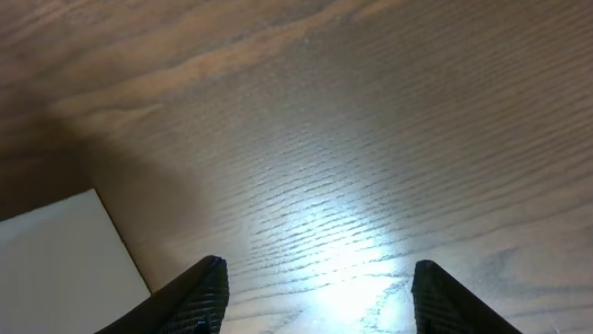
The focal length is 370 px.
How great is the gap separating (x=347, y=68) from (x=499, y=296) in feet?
0.639

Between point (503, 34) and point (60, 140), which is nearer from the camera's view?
point (503, 34)

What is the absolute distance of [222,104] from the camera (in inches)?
9.66

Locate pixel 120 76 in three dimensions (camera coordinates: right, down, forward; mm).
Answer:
(-119, -61, 251)

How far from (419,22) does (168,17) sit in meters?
0.157

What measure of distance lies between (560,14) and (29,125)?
358mm

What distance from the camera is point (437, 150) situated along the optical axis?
23.2 cm

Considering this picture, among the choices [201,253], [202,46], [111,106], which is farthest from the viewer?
[201,253]

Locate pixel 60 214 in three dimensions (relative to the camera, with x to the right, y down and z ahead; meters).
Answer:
(-0.150, 0.030, 0.242)

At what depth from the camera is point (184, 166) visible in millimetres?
264

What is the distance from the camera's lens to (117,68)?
0.249 metres

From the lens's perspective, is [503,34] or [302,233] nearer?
[503,34]

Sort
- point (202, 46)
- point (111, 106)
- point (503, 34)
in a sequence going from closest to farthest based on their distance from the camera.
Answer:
point (503, 34) < point (202, 46) < point (111, 106)

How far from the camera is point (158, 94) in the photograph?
0.822ft

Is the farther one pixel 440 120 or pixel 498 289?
pixel 498 289

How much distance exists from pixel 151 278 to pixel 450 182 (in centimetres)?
23.8

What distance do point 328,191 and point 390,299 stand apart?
0.097 metres

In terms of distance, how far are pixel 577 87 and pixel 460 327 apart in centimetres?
21.1

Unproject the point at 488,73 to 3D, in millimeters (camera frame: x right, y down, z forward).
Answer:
(117, -56, 213)

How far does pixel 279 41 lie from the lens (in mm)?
227

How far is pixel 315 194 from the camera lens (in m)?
0.255

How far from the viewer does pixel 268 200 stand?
26.2cm

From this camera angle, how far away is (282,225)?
266 mm
